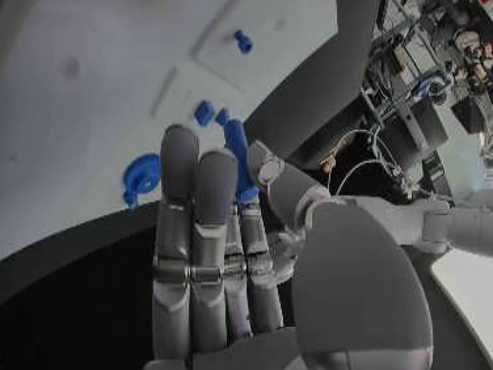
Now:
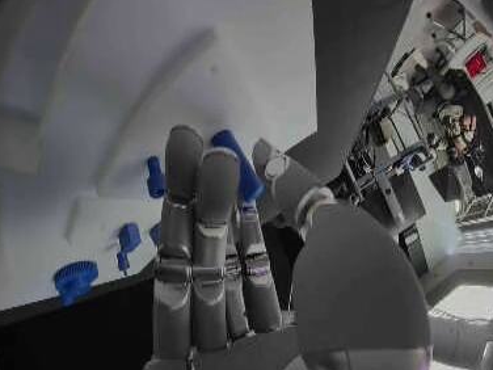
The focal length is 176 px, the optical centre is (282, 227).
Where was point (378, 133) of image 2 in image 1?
[393, 61]
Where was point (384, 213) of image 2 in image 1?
[407, 140]
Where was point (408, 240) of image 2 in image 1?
[433, 177]
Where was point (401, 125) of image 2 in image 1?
[416, 53]
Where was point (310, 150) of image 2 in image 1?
[333, 55]
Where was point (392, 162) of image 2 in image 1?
[410, 88]
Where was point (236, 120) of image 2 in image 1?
[289, 14]
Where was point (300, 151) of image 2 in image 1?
[326, 55]
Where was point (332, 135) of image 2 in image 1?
[350, 42]
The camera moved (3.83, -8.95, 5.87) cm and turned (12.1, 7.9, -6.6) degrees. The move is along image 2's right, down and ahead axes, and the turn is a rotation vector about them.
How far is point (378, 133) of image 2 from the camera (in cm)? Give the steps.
Same point in image 1: (393, 61)
Lens distortion: too large to triangulate
Depth by eye ≈ 111.7 cm
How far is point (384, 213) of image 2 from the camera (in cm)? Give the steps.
Same point in image 1: (407, 140)
Lens distortion: too large to triangulate
Depth by eye ≈ 115.4 cm
